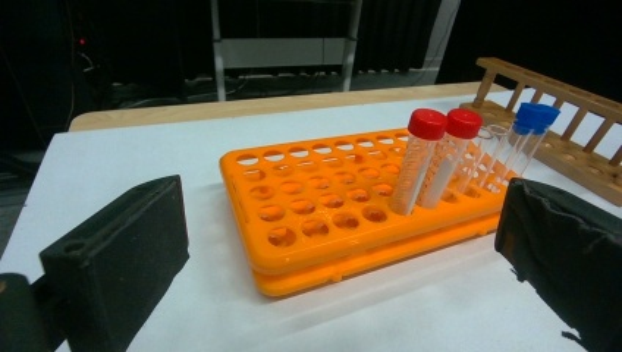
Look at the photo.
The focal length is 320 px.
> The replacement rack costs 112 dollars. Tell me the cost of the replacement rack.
The replacement rack costs 112 dollars.
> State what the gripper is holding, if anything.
Nothing
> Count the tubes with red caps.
There are two tubes with red caps.
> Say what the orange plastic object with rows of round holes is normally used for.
Holding test tubes upright
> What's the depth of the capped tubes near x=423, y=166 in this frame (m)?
roughly 0.201 meters
